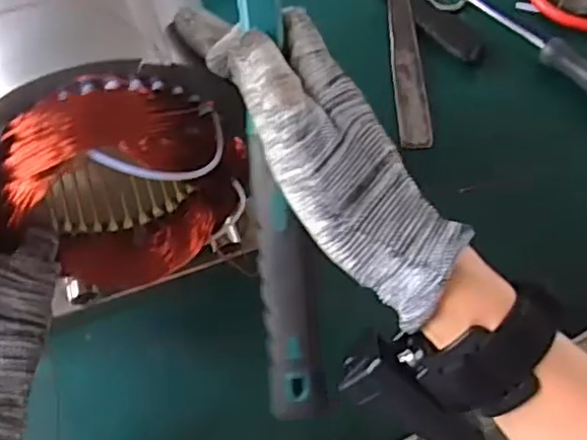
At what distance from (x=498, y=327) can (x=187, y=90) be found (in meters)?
0.18

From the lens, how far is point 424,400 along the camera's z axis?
304 mm

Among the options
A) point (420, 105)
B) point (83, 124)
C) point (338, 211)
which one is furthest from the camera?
point (420, 105)

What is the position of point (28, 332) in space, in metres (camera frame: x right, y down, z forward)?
(-0.120, 0.051, 0.293)

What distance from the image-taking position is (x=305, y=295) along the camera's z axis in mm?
308

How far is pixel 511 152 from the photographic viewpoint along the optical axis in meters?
0.60

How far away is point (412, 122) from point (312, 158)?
249 millimetres

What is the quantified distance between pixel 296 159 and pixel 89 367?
0.797 feet

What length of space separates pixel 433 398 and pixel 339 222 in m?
0.10

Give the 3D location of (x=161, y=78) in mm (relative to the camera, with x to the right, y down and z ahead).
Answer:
(-64, -69, 310)

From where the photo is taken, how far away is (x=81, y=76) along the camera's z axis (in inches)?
11.64

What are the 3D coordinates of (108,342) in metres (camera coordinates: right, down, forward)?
(-0.120, 0.079, 0.421)

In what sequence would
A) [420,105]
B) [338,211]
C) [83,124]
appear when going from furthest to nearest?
1. [420,105]
2. [83,124]
3. [338,211]

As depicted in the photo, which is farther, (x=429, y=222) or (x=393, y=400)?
(x=393, y=400)

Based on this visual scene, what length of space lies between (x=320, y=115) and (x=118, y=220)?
0.18 m

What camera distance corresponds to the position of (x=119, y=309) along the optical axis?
41.5 cm

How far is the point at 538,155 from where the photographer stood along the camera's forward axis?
585 millimetres

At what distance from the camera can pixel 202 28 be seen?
1.004ft

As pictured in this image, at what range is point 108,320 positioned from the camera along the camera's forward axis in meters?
0.42

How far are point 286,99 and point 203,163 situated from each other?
69 millimetres

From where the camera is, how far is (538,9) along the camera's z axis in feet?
1.73

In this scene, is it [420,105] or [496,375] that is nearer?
[496,375]
